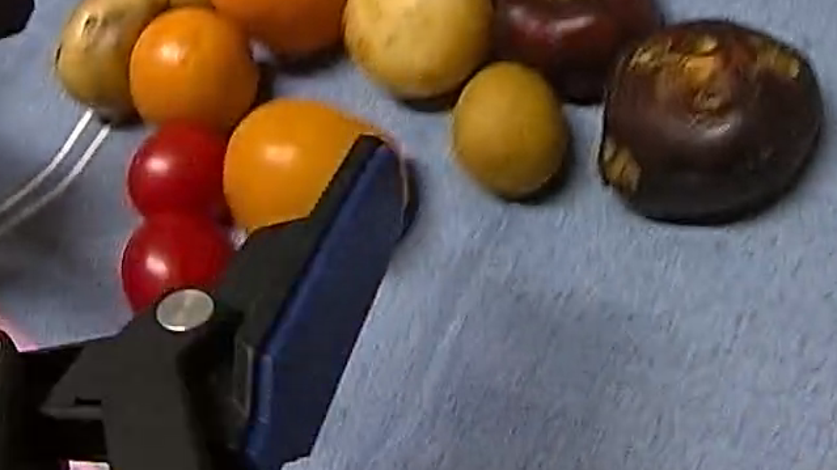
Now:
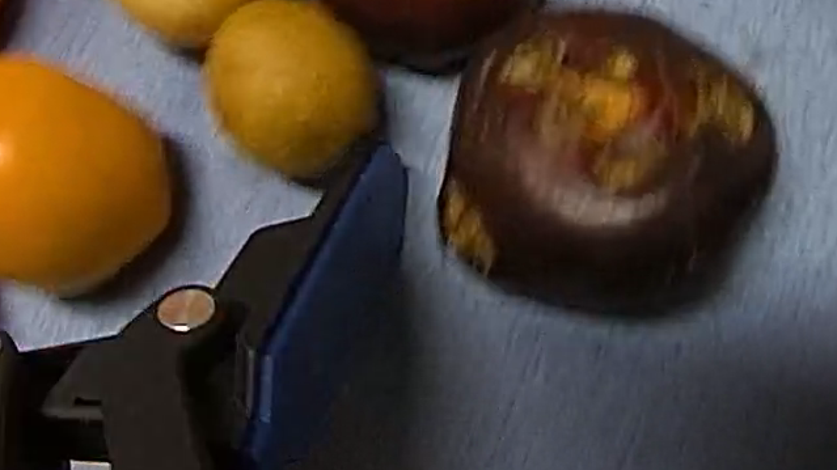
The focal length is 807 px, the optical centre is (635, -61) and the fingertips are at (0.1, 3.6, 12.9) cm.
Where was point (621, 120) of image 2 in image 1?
[708, 74]
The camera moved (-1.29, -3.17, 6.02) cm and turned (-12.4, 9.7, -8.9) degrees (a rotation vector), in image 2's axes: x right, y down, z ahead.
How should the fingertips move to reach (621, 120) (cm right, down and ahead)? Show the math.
In image 1: (708, 74)
Lens distortion: small
With the camera's turn undone = (708, 74) rotated by (12.4, -9.7, 8.9) degrees = (563, -103)
Parallax in y = -103 − 120 = -223 px
Pixels from centre = -103 − (-61) = -42 px
Depth = (focal length × move down − pixels from centre × move ahead) ÷ parallax = (807 × (-3.17) − (-42) × 6.02) ÷ (-223) = (-2558.19 − (-252.84)) ÷ (-223) = -2305.35 ÷ (-223) = 10.3 cm
Right of the camera = (x − centre x) × depth ÷ focal length = (621 − 635) × 10.3 ÷ 807 = -0.2 cm
Down from the camera = (y − centre y) × depth ÷ focal length = (120 − (-61)) × 10.3 ÷ 807 = 2.3 cm
From the fingertips = (right, down, depth) − fingertips = (-0.2, 2.3, 10.3) − (0.1, 3.6, 12.9) = (-0.3, -1.3, -2.6) cm
Between the fingers? no
